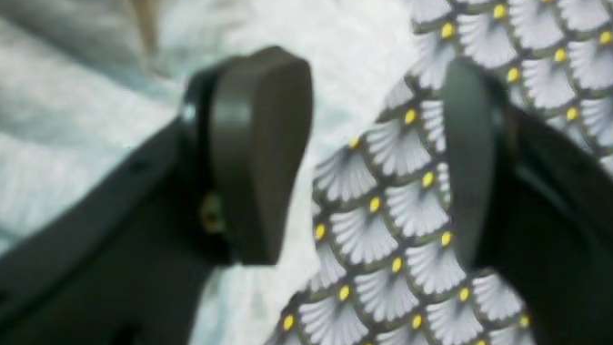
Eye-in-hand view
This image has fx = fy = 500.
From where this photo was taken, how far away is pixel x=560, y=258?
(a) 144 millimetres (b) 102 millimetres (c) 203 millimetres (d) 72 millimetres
d

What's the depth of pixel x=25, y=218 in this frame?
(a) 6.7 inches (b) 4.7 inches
a

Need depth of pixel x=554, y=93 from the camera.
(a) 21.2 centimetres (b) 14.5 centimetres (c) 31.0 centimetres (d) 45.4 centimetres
a

